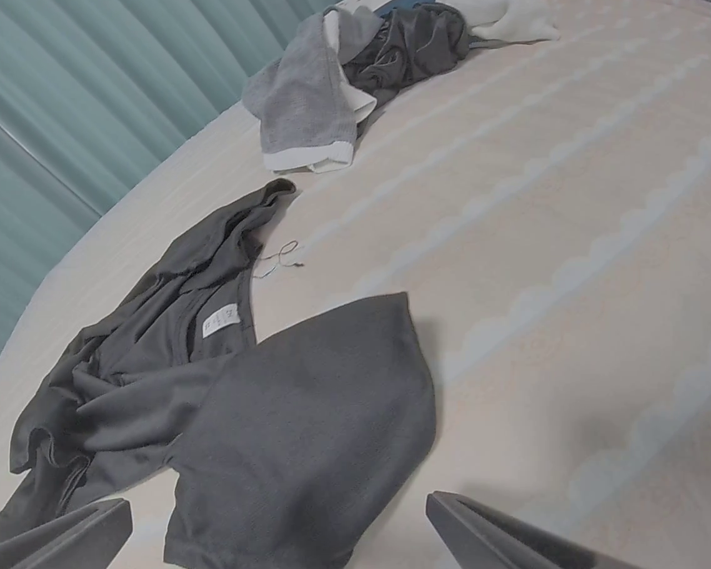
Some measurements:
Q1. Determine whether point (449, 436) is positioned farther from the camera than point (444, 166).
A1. No

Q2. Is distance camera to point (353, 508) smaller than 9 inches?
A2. Yes

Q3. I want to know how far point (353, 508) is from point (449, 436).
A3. Around 1.9 inches

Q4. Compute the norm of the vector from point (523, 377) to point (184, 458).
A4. Around 7.2 inches

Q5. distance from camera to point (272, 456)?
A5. Around 5.2 inches

